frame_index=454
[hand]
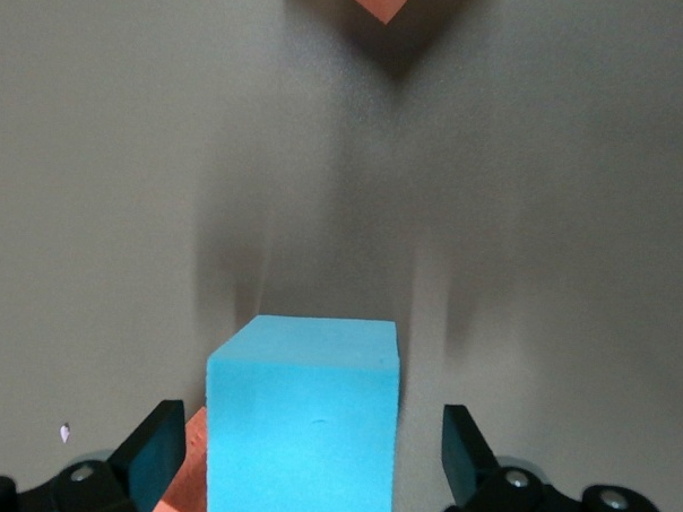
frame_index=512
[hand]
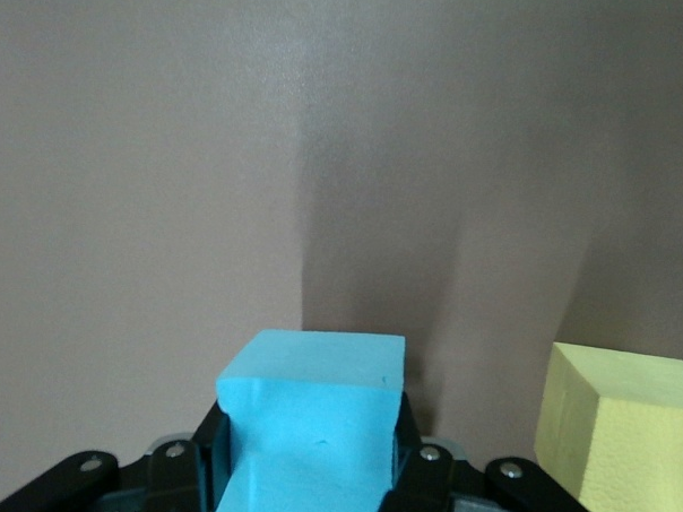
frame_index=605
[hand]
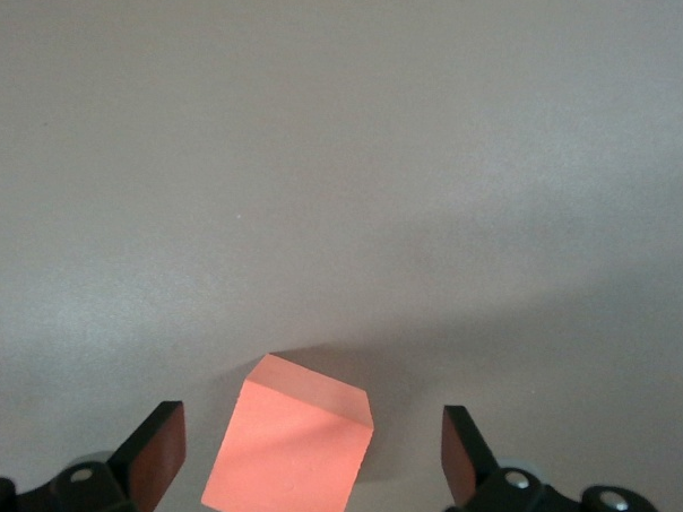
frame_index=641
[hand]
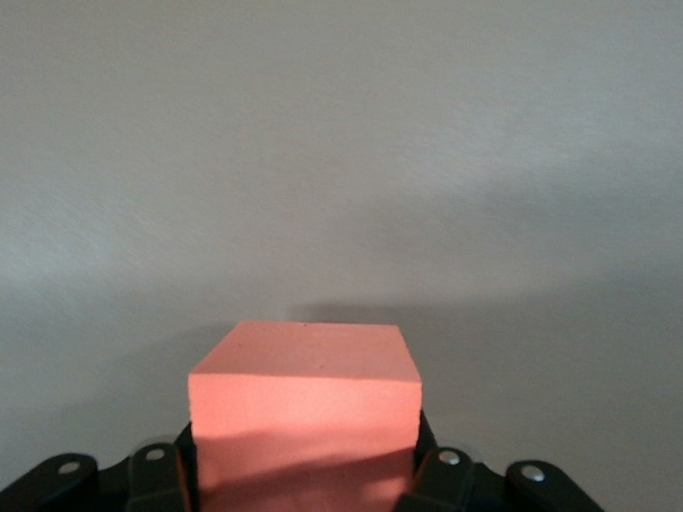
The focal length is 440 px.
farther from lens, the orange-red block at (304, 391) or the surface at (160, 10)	surface at (160, 10)
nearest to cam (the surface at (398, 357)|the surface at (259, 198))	surface at (398, 357)
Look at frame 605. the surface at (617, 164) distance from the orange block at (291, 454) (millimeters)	242
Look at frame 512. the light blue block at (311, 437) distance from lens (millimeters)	132
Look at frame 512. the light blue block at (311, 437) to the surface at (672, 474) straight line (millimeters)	135
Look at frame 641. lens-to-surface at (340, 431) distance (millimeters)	115
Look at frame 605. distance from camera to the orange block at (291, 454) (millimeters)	194
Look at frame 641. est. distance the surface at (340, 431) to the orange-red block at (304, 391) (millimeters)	15
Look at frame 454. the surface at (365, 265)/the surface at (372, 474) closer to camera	surface at (372, 474)
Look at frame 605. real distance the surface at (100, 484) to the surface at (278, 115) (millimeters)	210
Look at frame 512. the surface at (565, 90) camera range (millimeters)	198
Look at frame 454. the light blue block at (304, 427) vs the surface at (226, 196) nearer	light blue block at (304, 427)
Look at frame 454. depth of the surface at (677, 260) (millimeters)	176
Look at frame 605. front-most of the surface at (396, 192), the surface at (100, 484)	surface at (100, 484)
